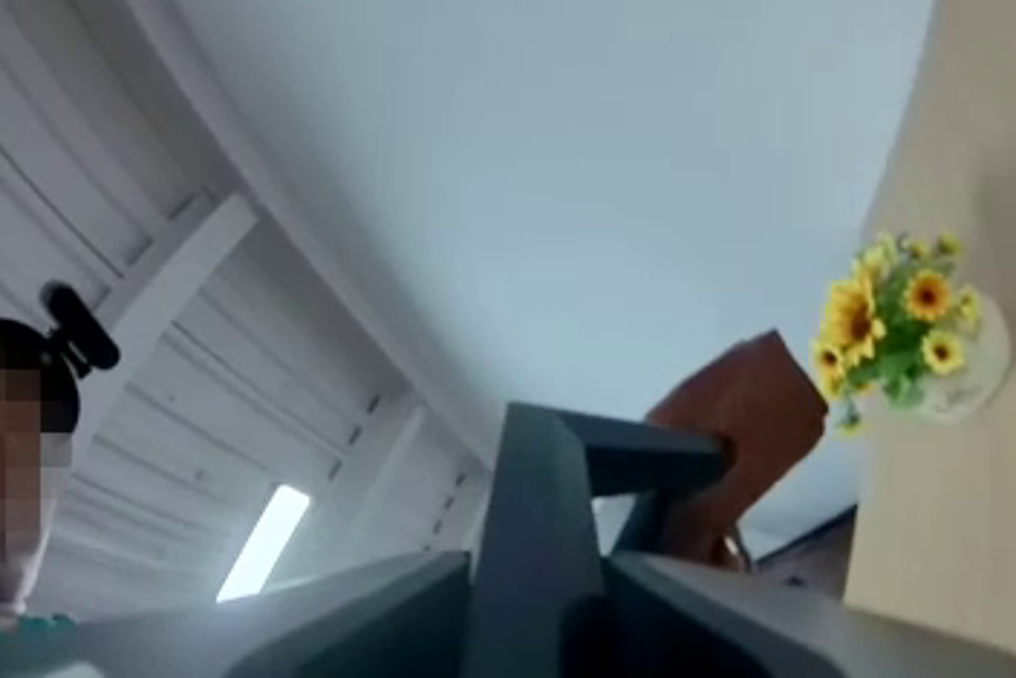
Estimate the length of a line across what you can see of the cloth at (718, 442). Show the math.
True size ≈ 6.7 cm
Edges: (659, 403), (777, 480)
Apparent size = √((777 - 659)² + (480 - 403)²) = 141 px
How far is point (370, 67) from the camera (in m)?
0.893
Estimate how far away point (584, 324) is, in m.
1.484
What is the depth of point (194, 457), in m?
1.644
